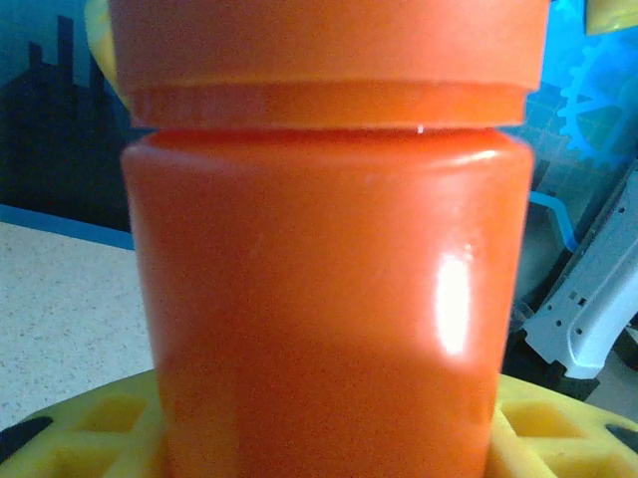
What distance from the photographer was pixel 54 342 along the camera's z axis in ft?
1.358

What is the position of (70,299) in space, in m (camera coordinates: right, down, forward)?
(-0.308, 0.075, 0.476)

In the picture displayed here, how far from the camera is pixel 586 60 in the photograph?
0.566 m

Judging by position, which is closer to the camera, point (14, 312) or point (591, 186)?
point (14, 312)

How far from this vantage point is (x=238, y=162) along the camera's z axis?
0.042m

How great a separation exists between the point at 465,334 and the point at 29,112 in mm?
715

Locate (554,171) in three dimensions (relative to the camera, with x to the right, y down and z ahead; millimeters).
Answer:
(391, -111, 638)

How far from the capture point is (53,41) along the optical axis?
53.1 cm

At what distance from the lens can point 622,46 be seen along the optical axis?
559 millimetres

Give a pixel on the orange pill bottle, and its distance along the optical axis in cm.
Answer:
(329, 300), 4.5 cm

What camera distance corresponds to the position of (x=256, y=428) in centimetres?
5.0

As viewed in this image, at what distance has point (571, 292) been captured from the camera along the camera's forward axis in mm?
368

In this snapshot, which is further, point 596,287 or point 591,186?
point 591,186

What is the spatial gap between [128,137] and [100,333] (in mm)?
306

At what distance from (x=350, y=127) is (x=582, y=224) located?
78.9 centimetres

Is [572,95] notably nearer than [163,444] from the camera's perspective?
No

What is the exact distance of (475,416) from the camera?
54 millimetres

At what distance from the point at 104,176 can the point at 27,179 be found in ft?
0.406
